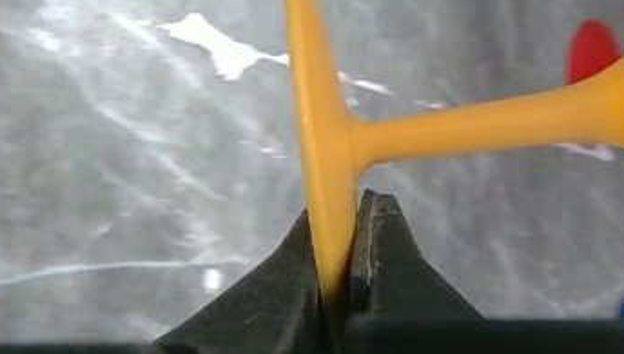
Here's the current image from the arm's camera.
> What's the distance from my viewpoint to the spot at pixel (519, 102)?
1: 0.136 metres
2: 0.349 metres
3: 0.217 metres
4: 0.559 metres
1
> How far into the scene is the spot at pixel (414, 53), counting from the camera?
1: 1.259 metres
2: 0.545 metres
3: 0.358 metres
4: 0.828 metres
3
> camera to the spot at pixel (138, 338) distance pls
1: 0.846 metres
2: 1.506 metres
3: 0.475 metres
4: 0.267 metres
4
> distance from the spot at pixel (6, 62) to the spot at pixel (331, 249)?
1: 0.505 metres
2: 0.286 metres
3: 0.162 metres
3
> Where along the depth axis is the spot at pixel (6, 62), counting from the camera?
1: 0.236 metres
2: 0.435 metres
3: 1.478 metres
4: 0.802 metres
1
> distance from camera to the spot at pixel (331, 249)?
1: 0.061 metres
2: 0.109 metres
2
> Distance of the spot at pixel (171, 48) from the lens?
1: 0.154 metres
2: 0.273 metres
2
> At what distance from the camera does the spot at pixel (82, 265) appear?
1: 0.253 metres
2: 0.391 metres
1
